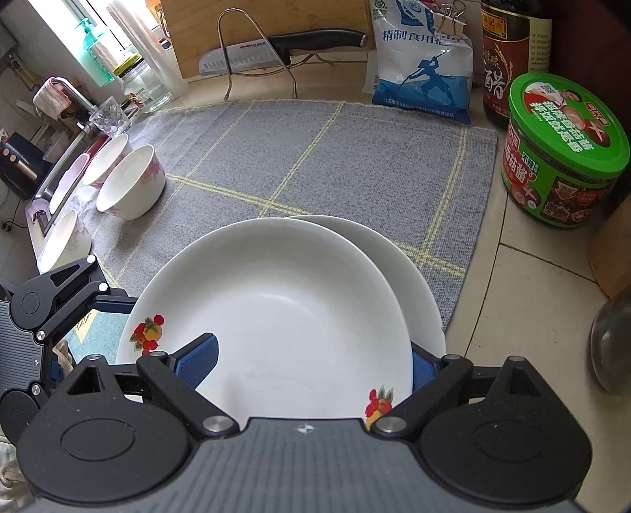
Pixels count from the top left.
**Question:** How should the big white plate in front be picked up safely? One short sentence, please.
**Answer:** Grip it gently but firmly by the rim and keep it level so it doesn't slip or chip.

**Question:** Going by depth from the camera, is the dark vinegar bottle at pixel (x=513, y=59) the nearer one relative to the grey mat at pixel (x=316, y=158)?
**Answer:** Yes.

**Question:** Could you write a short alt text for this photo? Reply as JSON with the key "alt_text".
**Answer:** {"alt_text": "A black and grey gripper reaching toward white dishes on a cloth on a kitchen counter, with bowls and food containers nearby."}

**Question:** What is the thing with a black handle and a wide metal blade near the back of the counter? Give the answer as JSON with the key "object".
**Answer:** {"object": "kitchen knife"}

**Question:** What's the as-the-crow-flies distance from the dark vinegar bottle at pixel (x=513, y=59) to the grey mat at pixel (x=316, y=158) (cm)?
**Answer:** 21.3 cm.

